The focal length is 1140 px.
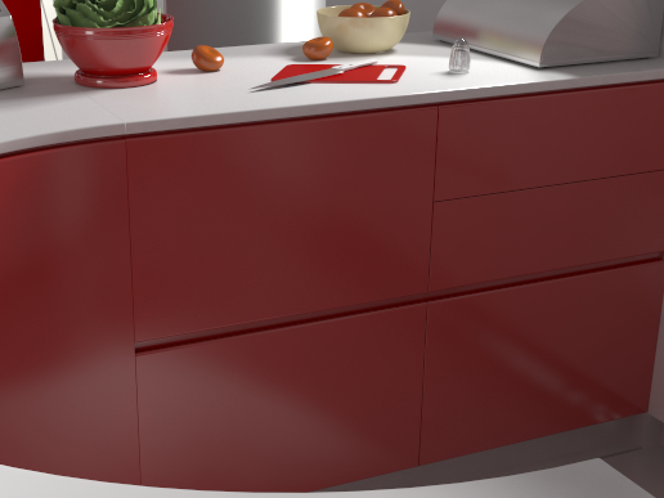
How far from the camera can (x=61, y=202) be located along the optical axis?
6.02ft

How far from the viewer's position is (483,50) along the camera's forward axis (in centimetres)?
248

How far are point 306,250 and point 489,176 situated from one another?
1.31 feet

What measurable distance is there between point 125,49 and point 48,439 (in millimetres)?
714

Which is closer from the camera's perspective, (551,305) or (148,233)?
(148,233)

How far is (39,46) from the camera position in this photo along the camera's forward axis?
6.61 meters

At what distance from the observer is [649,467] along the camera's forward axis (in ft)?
8.51

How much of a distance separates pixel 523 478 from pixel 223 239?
4.04 feet

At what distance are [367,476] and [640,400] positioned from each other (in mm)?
694

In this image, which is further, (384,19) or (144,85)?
(384,19)

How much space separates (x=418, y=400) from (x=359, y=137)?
58 centimetres

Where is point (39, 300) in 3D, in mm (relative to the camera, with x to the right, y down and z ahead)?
(-484, 85, 1856)

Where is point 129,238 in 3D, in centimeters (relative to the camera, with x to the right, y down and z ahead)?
(-35, -2, 192)

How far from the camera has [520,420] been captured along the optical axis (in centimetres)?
247

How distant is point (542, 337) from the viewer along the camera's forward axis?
242 cm

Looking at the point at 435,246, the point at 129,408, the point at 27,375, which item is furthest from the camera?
the point at 435,246

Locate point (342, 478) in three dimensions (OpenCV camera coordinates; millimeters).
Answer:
(21, 462, 2300)

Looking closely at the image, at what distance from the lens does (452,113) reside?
7.04 feet

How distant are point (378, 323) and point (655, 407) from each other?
78 centimetres

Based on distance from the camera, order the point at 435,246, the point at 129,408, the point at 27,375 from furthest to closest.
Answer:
the point at 435,246
the point at 129,408
the point at 27,375

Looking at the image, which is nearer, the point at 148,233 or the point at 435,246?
the point at 148,233

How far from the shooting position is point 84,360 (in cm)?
195

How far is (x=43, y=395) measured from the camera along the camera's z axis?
1910 millimetres
